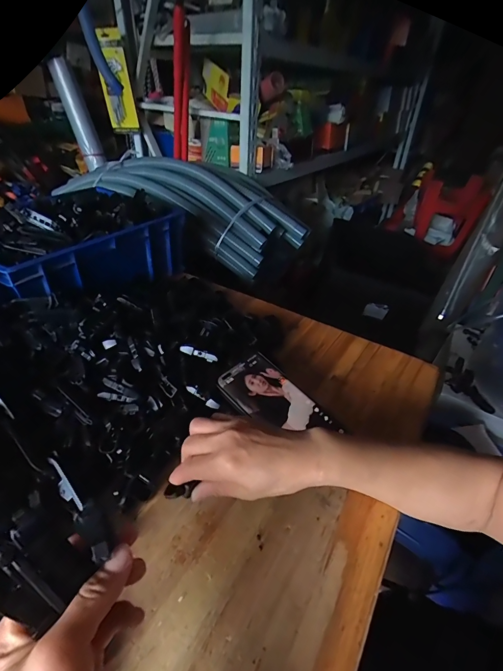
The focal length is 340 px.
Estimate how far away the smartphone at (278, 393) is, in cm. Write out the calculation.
Edge pixels: (253, 354), (341, 433)
Real size across the line of sight ≈ 14.1 cm
Apparent size = √((341 − 253)² + (433 − 354)²) = 118 px
Distance from the camera = focal length × real size / apparent size = 340 × 14.1 / 118 = 40.6 cm
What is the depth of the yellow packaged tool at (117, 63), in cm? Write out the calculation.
Edge pixels: (104, 27), (126, 132)
Real size across the line of sight ≈ 32.8 cm
Apparent size = √((126 − 104)² + (132 − 27)²) = 107 px
Distance from the camera = focal length × real size / apparent size = 340 × 32.8 / 107 = 104.2 cm
